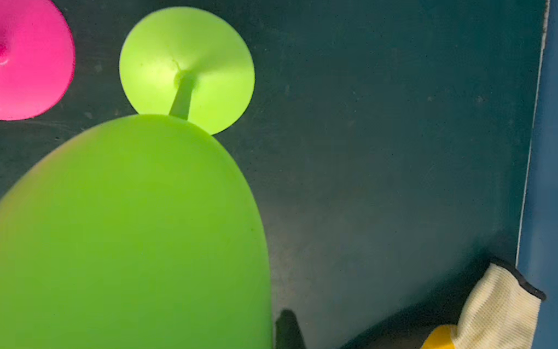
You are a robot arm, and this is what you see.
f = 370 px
Which is farther away in this picture, the point at (552, 285) or the point at (457, 126)?
Probably the point at (552, 285).
Which is nearer in depth, the point at (511, 348) or the point at (490, 98)?
the point at (490, 98)
Determine whether the point at (527, 19) is positioned at a distance of less than 0.5 m from the camera. Write 1 for yes and 0 for no.
1
What's the range from the camera to the point at (480, 85) in m?
It's about 0.262 m away.
need distance the point at (527, 19) to the point at (511, 348)
Measure in m.
Around 0.230 m.
